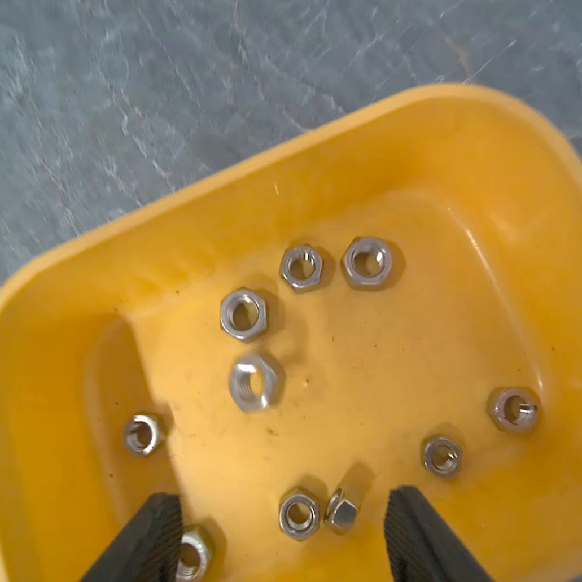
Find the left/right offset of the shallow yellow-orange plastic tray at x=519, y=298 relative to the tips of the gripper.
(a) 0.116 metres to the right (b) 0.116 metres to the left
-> (a) 0.116 metres to the right
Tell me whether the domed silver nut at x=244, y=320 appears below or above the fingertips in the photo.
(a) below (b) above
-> (b) above
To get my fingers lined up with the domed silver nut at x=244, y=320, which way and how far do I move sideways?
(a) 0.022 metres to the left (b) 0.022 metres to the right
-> (a) 0.022 metres to the left
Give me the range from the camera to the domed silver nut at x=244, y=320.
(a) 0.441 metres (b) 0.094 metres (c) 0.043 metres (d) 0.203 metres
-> (d) 0.203 metres
